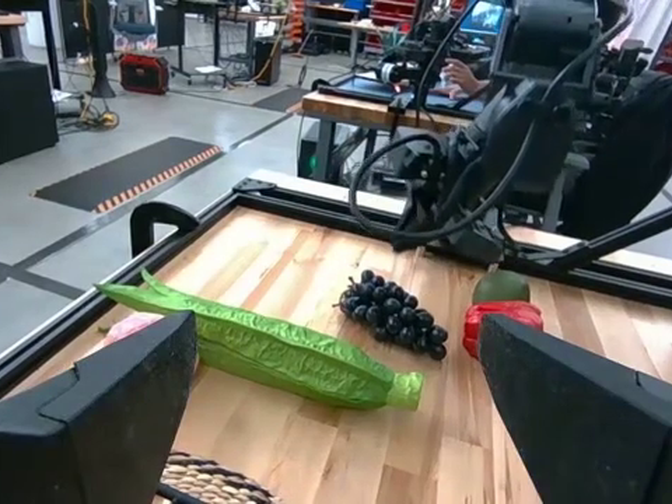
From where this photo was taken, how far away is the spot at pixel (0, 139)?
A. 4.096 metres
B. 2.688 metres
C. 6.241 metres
B
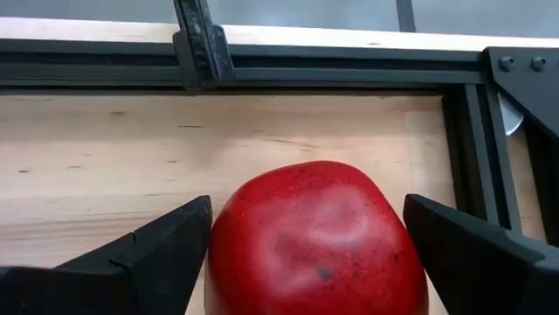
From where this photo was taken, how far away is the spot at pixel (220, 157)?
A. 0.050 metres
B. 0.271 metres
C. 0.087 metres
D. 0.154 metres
D
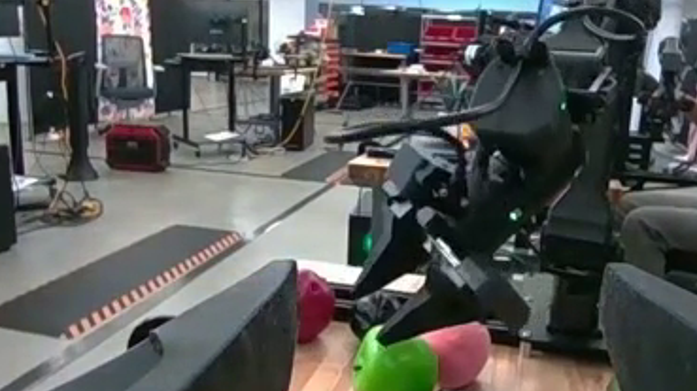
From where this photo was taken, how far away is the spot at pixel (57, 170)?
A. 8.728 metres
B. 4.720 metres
B
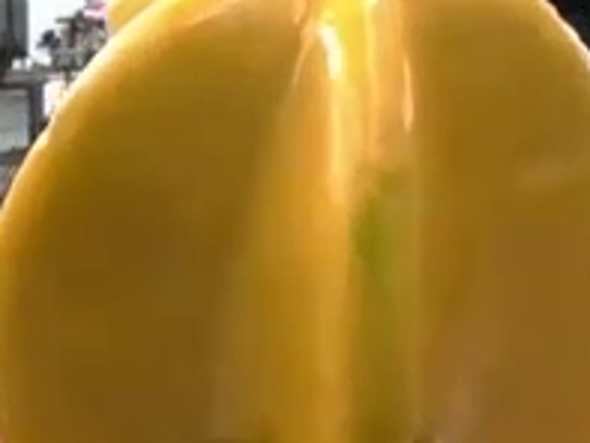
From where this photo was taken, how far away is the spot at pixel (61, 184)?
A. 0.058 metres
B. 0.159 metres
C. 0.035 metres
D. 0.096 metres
D
